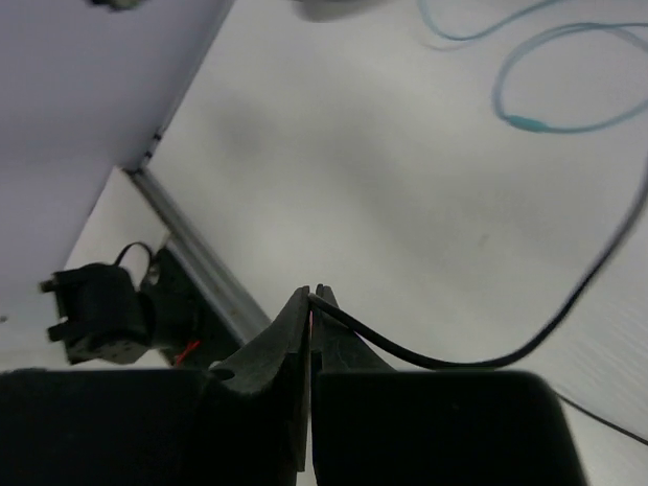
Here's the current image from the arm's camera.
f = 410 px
A straight line from the surface at (448, 314) to the surface at (593, 340) would be 9.6 cm long.
The surface at (107, 200) appears at a camera distance of 62.2 cm.
The estimated distance from the surface at (28, 141) to the surface at (599, 62) is 62.0 cm.
From the lens, the surface at (458, 53) is about 33.9 cm away.
The image puts the surface at (340, 71) at a depth of 40.6 cm.
